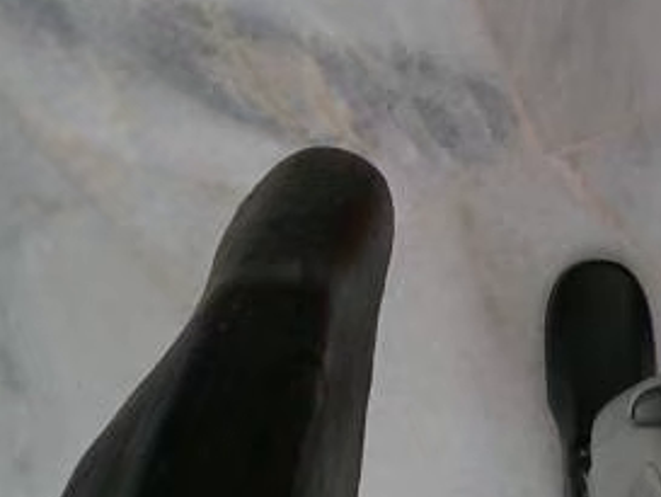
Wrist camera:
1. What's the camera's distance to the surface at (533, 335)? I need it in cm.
65.4cm.
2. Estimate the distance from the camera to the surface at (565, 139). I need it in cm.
64.4cm.
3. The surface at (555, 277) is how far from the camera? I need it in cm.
64.9cm.
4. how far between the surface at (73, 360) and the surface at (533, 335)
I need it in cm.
31.9cm.
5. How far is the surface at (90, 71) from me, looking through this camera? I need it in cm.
70.8cm.
